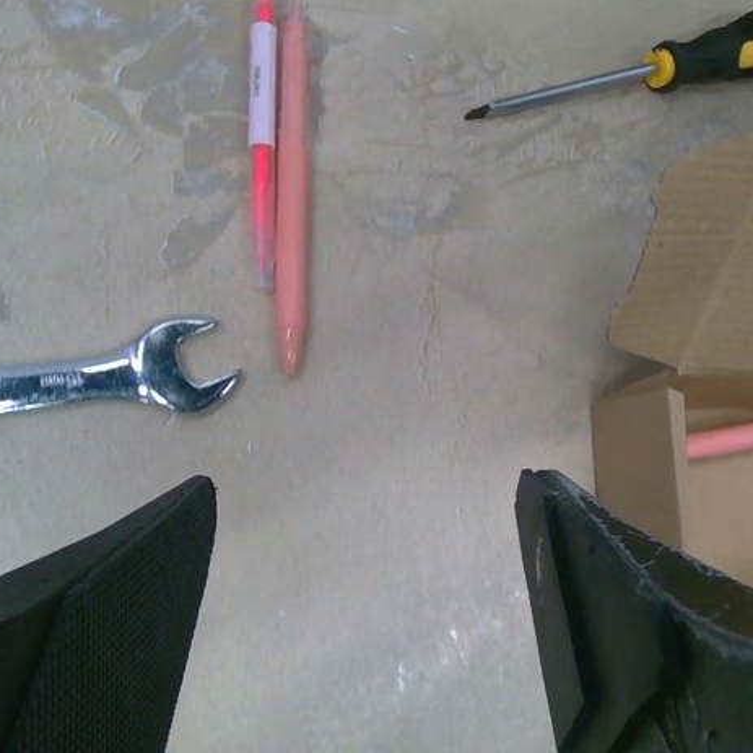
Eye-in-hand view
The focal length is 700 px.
In which horizontal direction in the image must the pink pen seen at [262, 30] be moved to line up with the gripper?
right

Where is the screwdriver seen at [735, 49] relative to the pink pen seen at [262, 30] in the image, left or right?
right

